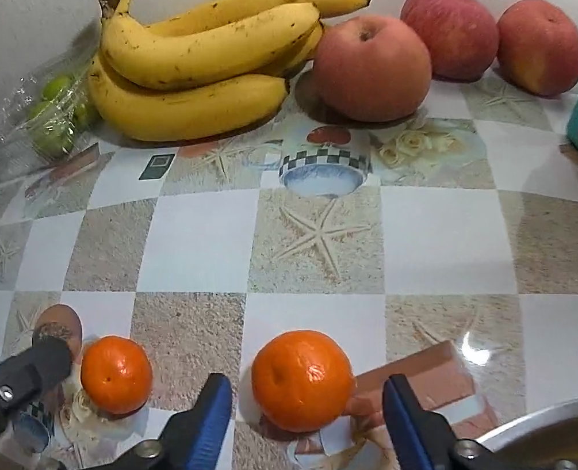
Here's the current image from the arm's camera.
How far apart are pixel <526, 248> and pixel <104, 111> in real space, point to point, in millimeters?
298 millimeters.
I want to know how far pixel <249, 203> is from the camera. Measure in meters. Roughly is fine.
0.20 meters.
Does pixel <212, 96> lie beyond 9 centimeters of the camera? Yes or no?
Yes.
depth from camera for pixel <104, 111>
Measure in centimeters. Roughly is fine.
24 centimeters.
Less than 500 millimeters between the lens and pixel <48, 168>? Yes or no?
Yes.
